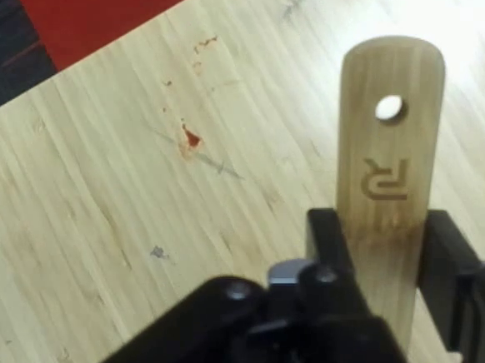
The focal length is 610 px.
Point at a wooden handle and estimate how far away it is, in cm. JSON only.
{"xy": [393, 67], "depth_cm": 14.9}
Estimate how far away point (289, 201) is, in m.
0.345
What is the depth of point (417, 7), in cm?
34.6
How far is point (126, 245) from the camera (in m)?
0.354
